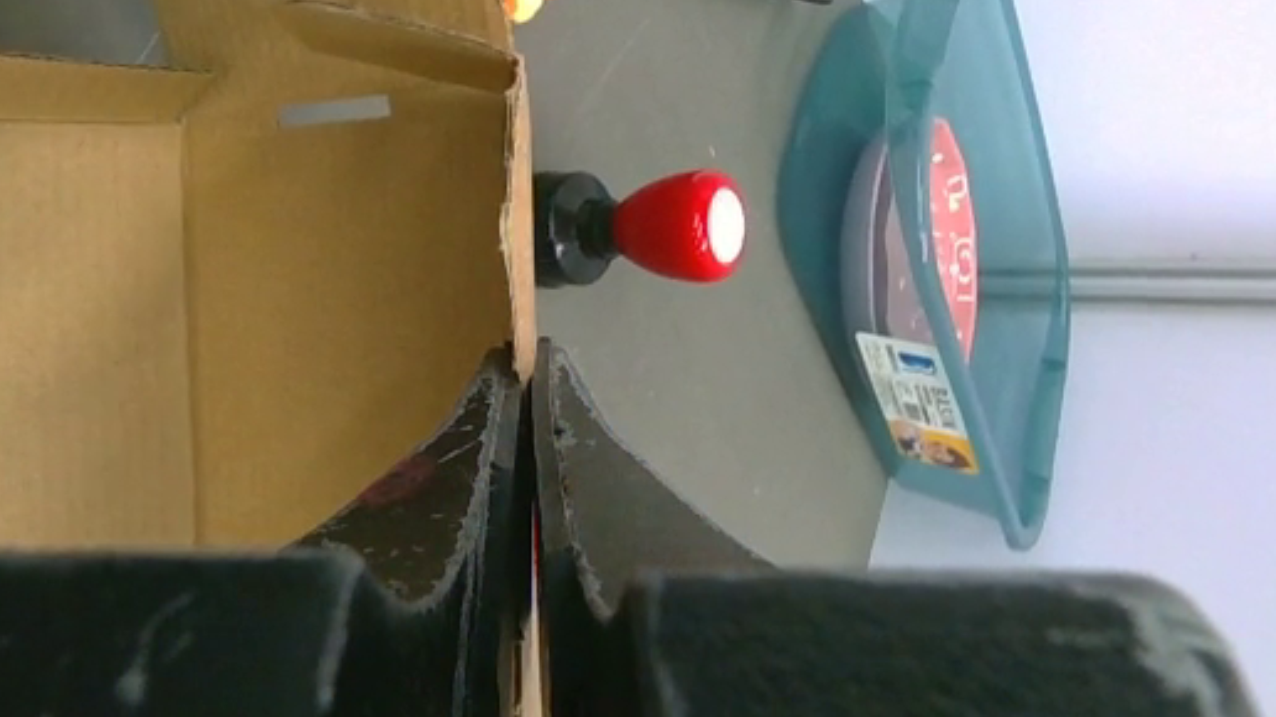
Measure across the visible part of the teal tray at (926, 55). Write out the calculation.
Actual span ≈ 32.0 cm
Edge pixels: (873, 2), (980, 510)
Span in pixels = √((980 - 873)² + (510 - 2)²) = 519 px
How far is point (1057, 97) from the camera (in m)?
0.651
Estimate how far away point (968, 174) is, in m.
0.691
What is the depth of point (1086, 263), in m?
0.740
